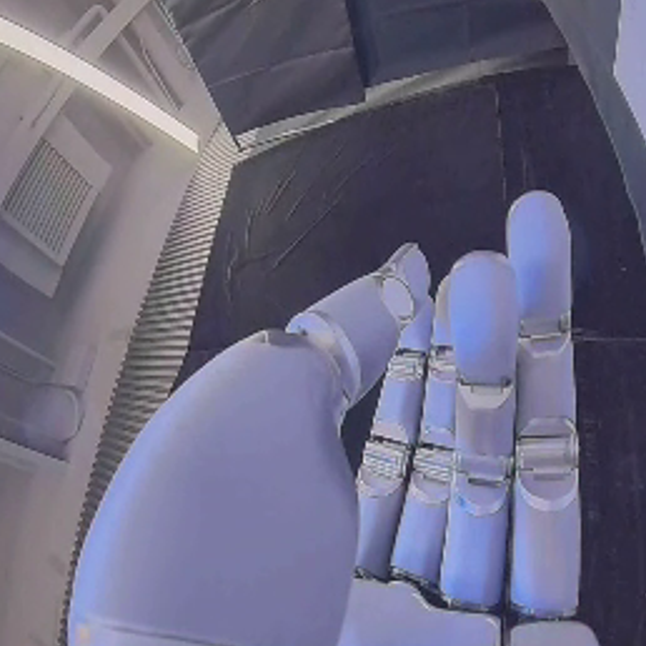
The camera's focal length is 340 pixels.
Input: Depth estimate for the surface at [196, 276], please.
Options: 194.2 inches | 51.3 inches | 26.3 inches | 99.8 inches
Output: 51.3 inches
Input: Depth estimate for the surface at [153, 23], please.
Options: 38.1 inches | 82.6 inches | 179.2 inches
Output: 82.6 inches
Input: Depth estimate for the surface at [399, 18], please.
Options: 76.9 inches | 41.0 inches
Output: 41.0 inches
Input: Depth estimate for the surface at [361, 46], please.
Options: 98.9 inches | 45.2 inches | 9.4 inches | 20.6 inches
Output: 45.2 inches
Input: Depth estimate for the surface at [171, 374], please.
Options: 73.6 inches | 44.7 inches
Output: 44.7 inches
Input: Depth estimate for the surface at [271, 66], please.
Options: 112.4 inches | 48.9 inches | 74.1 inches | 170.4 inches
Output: 48.9 inches
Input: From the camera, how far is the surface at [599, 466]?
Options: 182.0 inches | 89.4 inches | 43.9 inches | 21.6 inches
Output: 21.6 inches
